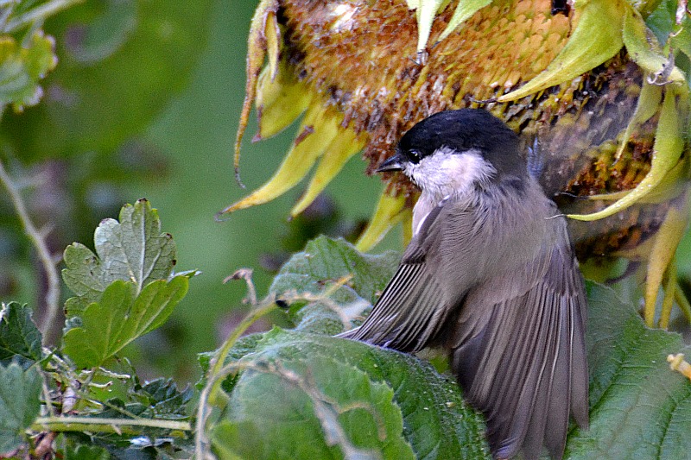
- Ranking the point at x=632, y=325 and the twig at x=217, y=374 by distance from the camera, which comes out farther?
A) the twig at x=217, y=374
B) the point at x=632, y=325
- B) the point at x=632, y=325
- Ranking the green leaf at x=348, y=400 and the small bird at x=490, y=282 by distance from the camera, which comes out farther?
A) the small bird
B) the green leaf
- A) the small bird
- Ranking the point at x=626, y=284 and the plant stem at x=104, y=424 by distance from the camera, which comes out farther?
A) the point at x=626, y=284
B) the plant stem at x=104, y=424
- A) the point at x=626, y=284
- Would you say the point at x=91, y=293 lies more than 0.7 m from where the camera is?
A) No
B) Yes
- A) No
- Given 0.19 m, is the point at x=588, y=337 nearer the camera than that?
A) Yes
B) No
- B) No
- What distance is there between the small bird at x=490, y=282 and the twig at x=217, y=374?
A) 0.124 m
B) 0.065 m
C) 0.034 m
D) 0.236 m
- A) 0.124 m
